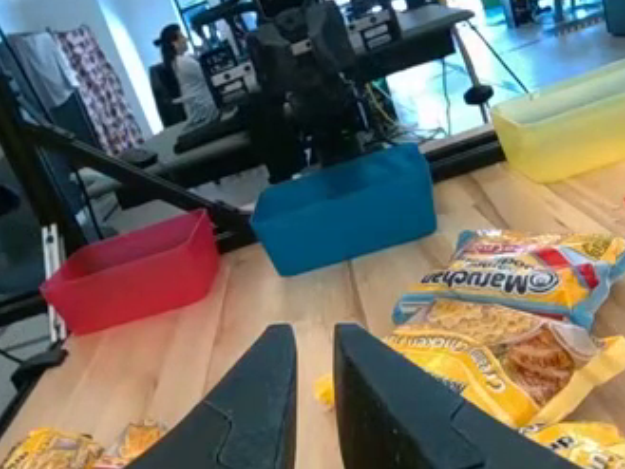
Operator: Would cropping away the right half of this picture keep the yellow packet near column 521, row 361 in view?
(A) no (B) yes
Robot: A
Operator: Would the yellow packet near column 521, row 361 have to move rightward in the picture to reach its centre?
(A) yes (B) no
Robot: B
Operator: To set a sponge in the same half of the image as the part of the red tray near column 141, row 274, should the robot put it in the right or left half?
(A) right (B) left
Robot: B
